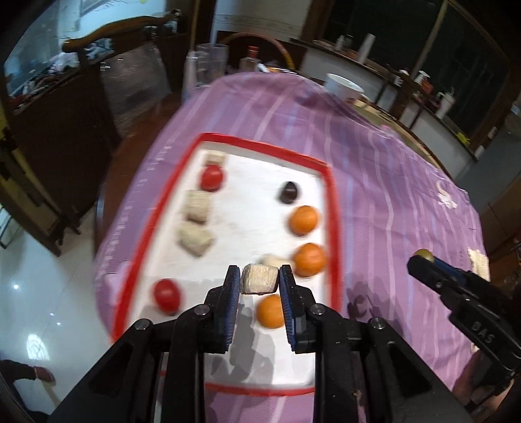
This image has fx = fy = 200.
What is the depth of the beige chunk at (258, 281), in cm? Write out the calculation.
True size ≈ 1.8 cm
Edge pixels: (258, 294), (260, 264)
Size in pixels = √((260 − 258)² + (294 − 264)²) = 30 px
Depth = focal length × true size ÷ size in pixels = 200 × 1.8 ÷ 30 = 12.0 cm
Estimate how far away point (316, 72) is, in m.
1.224
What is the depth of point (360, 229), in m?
0.265
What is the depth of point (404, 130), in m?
0.696
